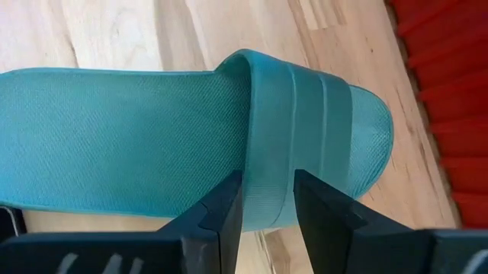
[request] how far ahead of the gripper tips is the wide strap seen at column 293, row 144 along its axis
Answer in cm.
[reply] 2.0 cm
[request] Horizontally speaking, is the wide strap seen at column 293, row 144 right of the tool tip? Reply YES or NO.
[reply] YES
